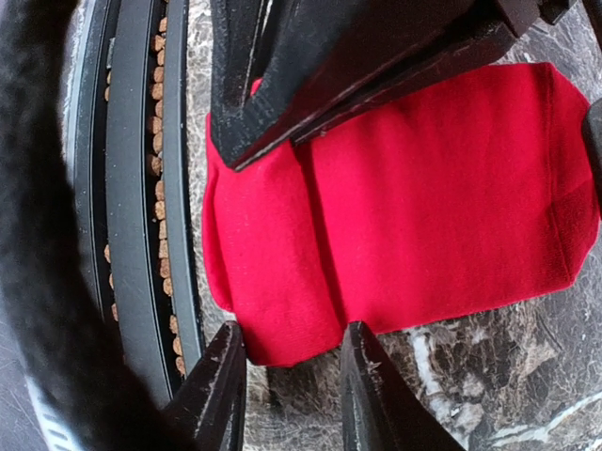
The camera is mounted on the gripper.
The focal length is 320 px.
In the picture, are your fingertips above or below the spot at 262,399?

above

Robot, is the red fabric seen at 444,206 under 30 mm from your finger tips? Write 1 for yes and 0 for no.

0

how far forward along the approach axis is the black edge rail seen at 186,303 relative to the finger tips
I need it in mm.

27

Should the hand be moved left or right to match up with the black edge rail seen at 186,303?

left

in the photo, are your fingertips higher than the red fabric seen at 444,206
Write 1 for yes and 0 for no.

0

